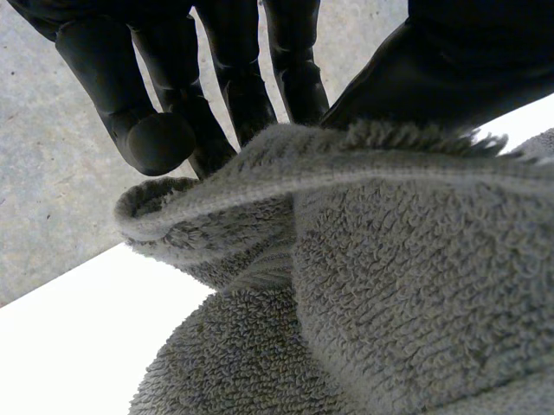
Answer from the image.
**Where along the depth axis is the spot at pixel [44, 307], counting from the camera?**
around 0.481 m

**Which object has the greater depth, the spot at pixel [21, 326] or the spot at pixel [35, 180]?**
the spot at pixel [35, 180]

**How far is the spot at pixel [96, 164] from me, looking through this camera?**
around 0.594 m

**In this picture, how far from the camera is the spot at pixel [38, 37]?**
around 0.529 m

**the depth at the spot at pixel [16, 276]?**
around 0.560 m

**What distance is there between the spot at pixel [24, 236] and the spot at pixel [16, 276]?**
around 0.068 m

